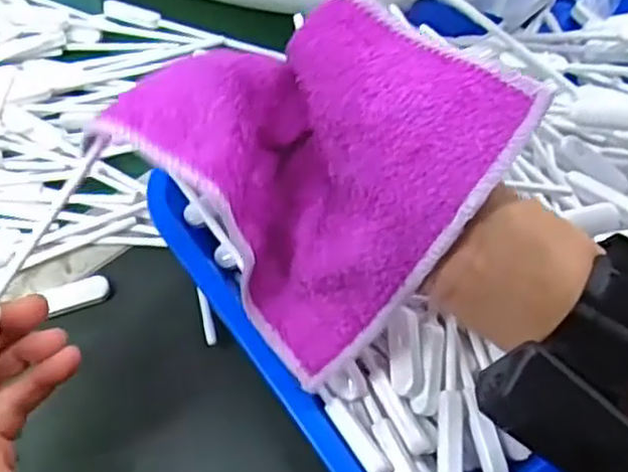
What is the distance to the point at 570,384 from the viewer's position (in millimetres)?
285

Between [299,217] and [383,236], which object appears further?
[299,217]

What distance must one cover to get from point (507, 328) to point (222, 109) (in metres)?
0.153

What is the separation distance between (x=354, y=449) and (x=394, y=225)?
0.117 m

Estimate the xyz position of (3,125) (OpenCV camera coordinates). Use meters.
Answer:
(-0.199, -0.071, 0.452)

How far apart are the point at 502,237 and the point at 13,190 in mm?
307

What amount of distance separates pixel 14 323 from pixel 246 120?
135 millimetres

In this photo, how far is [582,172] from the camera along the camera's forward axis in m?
0.400

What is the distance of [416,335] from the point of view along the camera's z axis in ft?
1.193

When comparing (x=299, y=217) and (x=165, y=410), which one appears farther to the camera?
(x=165, y=410)

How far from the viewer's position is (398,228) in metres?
0.296

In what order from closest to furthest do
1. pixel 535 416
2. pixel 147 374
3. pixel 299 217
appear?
pixel 535 416 < pixel 299 217 < pixel 147 374

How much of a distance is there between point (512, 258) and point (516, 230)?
11 mm

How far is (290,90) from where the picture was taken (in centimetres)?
33.3

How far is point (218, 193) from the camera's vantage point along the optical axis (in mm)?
298

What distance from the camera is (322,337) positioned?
336mm

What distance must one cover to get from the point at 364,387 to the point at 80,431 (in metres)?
0.163

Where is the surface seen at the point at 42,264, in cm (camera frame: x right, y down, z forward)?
(-16.6, 1.7, 43.2)

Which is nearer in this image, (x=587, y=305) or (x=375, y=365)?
(x=587, y=305)

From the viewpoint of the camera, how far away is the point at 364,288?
312mm

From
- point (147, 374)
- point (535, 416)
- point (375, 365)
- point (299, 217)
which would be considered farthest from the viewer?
point (147, 374)

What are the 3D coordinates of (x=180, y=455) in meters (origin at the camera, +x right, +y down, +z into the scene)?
(-0.073, 0.120, 0.390)

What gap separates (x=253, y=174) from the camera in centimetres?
31.7
